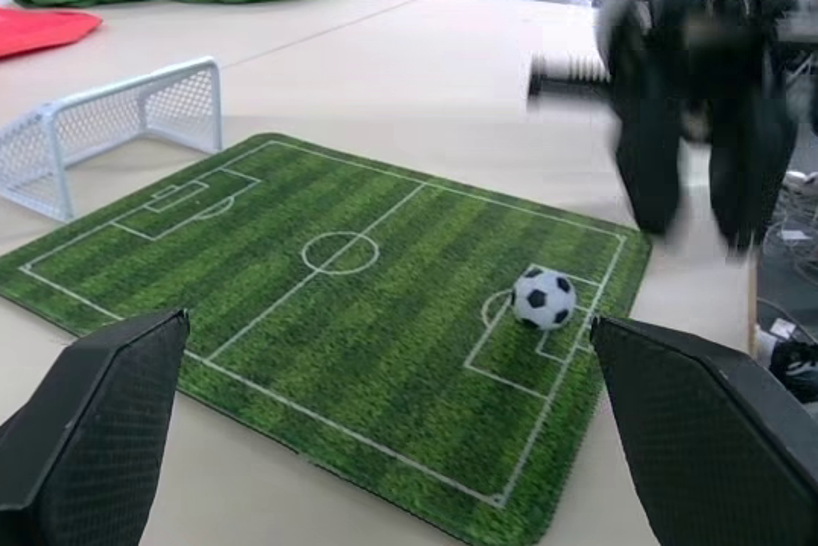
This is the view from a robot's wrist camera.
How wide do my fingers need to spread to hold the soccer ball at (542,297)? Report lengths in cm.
2.3 cm
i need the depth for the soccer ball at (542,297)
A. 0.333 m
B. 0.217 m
B
